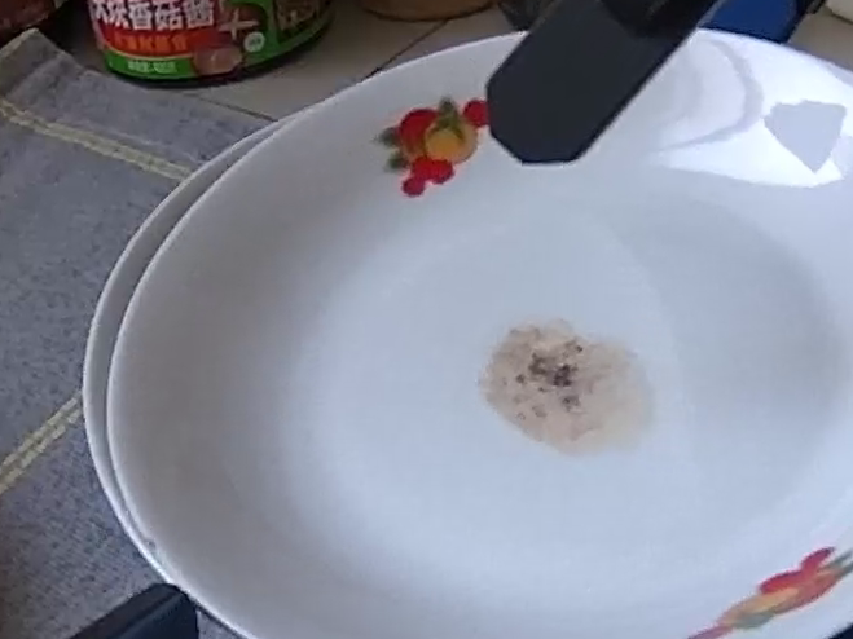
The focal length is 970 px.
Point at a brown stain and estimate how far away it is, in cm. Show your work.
Pixel: (575, 391)
Endpoints: (489, 358), (645, 421)
Size in the image = √((645 - 489)² + (421 - 358)²) = 168 px
Real size ≈ 3.7 cm
Depth = focal length × real size / size in the image = 970 × 3.7 / 168 = 21.4 cm
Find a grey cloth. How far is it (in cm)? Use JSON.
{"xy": [5, 223], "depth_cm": 26.9}
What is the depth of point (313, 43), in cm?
35.8
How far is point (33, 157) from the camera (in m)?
0.296
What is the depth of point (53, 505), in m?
0.189
